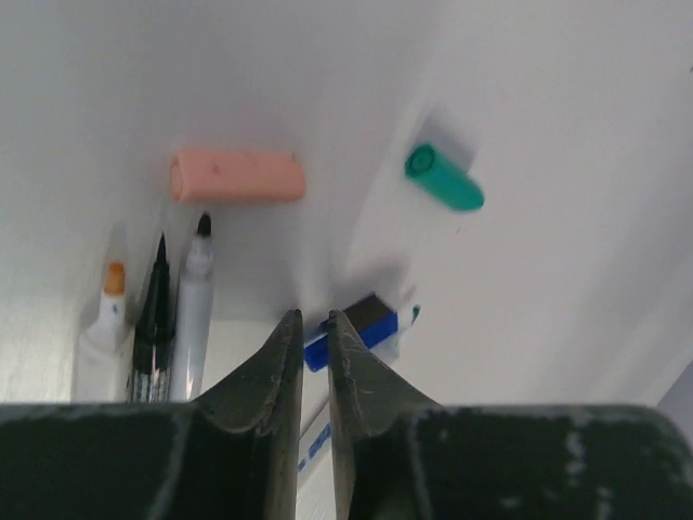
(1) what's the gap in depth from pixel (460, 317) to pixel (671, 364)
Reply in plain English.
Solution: That's about 31.2 centimetres.
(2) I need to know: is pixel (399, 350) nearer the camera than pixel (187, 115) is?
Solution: nope
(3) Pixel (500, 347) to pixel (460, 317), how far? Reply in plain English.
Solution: Estimated: 5.3 centimetres.
